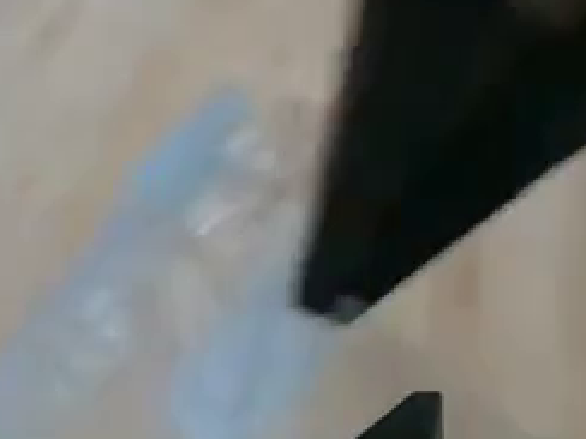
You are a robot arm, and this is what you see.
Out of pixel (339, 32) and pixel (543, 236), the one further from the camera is pixel (339, 32).
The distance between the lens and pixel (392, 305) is 0.280 m.
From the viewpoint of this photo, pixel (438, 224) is 0.102 m away.
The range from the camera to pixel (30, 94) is 0.336 m.
